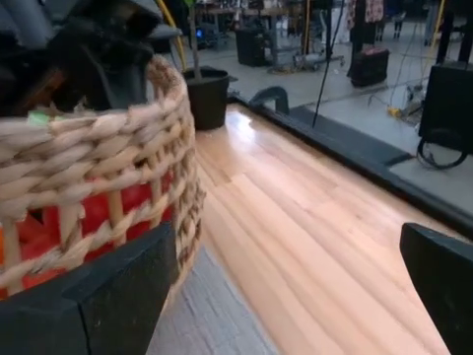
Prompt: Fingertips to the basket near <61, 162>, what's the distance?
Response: 9.1 centimetres.

